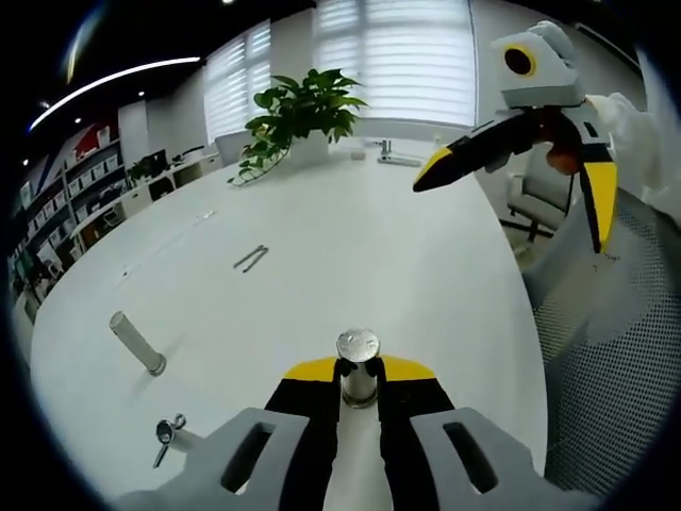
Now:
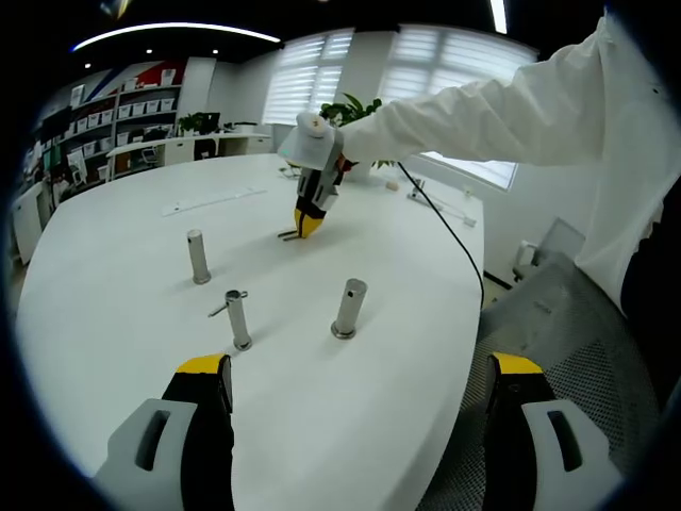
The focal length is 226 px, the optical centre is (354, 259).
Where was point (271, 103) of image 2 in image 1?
[212, 121]
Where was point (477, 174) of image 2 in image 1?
[438, 119]
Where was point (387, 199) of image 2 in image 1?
[357, 171]
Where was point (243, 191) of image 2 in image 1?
[191, 221]
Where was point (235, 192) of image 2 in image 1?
[184, 226]
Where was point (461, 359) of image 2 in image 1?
[529, 359]
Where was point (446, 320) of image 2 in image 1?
[492, 309]
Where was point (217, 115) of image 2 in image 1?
[163, 152]
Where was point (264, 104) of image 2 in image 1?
[205, 124]
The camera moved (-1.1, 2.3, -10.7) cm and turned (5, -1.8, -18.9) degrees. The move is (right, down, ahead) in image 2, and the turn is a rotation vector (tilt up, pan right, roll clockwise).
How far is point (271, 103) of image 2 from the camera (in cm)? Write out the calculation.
In image 1: (212, 121)
Lens distortion: too large to triangulate
Estimated depth ~ 318.8 cm
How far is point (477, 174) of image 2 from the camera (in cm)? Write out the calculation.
In image 1: (438, 119)
Lens distortion: too large to triangulate
Estimated depth ~ 194.5 cm
